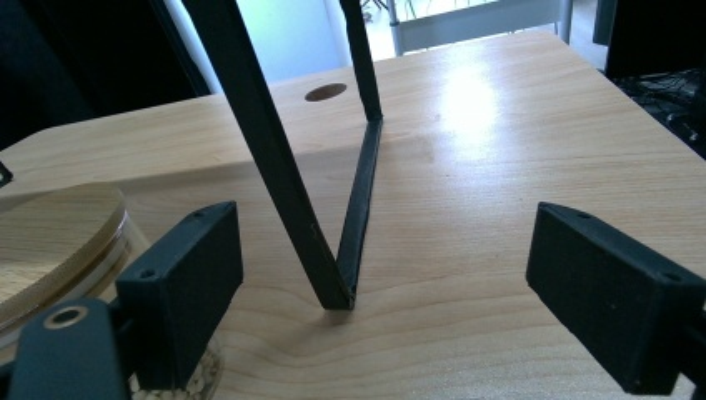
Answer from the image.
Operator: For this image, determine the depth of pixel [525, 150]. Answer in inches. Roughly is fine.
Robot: 9in
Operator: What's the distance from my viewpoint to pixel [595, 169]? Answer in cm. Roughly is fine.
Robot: 20cm
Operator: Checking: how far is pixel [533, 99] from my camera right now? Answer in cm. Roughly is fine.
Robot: 28cm
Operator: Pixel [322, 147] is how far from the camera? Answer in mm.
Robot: 301mm
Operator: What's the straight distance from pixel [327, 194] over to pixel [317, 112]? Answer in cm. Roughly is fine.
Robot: 15cm
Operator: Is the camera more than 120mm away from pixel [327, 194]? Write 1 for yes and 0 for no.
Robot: 1
